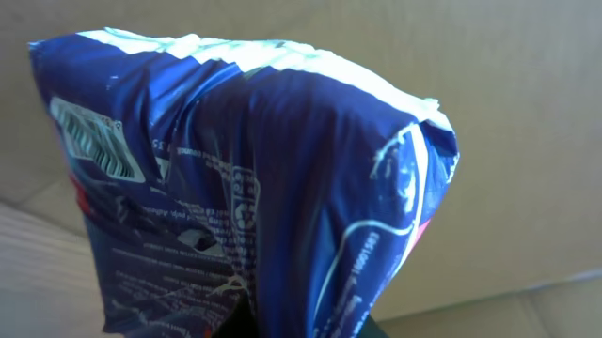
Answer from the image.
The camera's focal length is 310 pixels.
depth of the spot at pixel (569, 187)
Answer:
approx. 15 inches
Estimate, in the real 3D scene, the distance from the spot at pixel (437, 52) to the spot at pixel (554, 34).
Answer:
approx. 3 inches
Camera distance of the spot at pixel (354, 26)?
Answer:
approx. 9 inches
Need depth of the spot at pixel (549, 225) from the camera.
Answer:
approx. 18 inches
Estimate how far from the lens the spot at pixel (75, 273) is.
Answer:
approx. 13 inches
